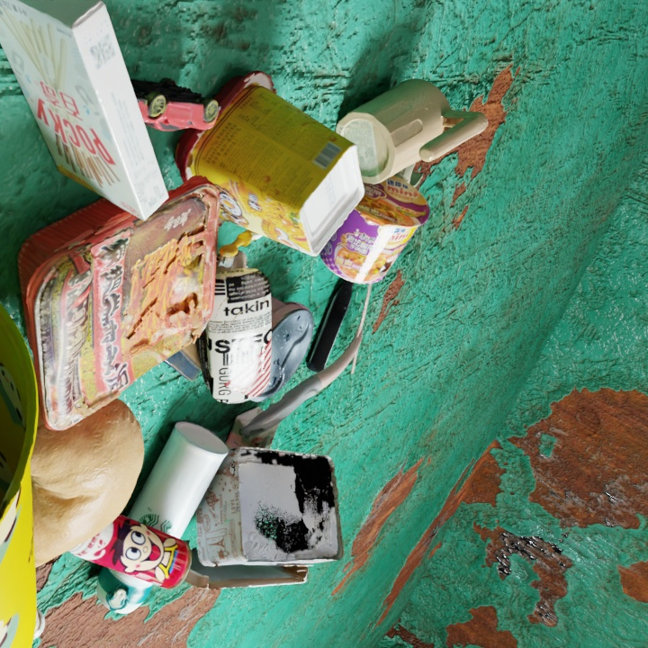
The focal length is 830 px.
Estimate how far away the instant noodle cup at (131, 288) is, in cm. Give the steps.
Opposite edges: (206, 179), (49, 429)
Physical span parallel to the image plane: about 22.6 cm
Span in the image = sqrt((206 - 49)^2 + (429 - 179)^2) = 295 px
Distance = focal length * physical span / span in the image = 830 * 22.6 / 295 = 63.6 cm
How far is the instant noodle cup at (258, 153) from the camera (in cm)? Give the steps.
Opposite edges: (184, 133), (326, 244)
Physical span parallel to the image plane: about 15.0 cm
Span in the image = sqrt((326 - 184)^2 + (244 - 133)^2) = 180 px
Distance = focal length * physical span / span in the image = 830 * 15.0 / 180 = 69.2 cm
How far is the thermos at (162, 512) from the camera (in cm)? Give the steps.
Opposite edges: (207, 429), (110, 611)
Physical span parallel to the image plane: about 23.1 cm
Span in the image = sqrt((207 - 110)^2 + (611 - 429)^2) = 206 px
Distance = focal length * physical span / span in the image = 830 * 23.1 / 206 = 93.1 cm
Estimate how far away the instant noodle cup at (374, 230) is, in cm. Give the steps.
Opposite edges: (409, 183), (339, 277)
Physical span parallel to the image plane: about 13.3 cm
Span in the image = sqrt((409 - 339)^2 + (277 - 183)^2) = 117 px
Distance = focal length * physical span / span in the image = 830 * 13.3 / 117 = 94.4 cm
